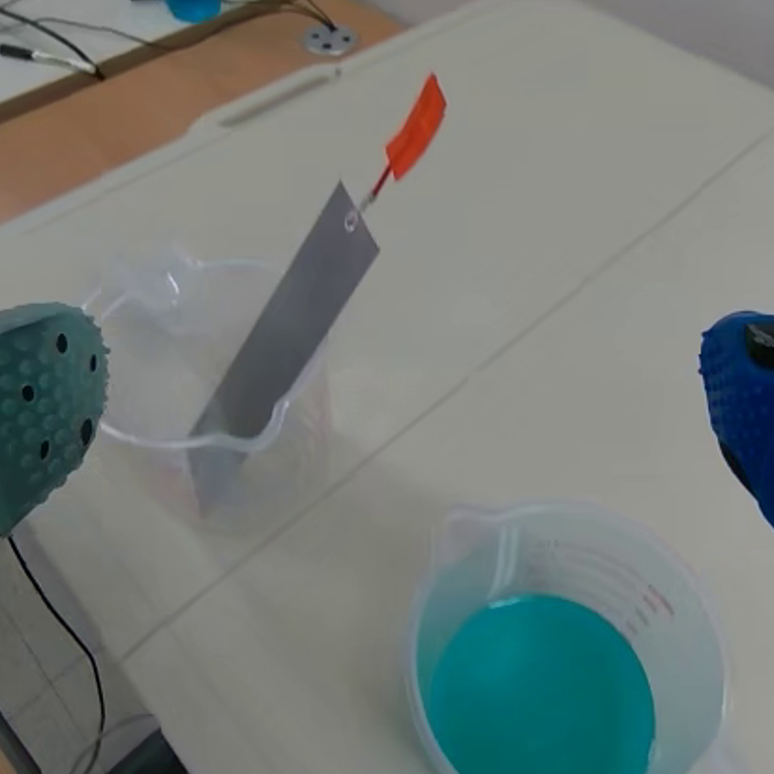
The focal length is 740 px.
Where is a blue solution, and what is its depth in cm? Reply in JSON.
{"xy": [536, 699], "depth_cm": 27.0}
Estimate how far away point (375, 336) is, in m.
0.397
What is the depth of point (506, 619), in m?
0.282
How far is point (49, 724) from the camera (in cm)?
83.9
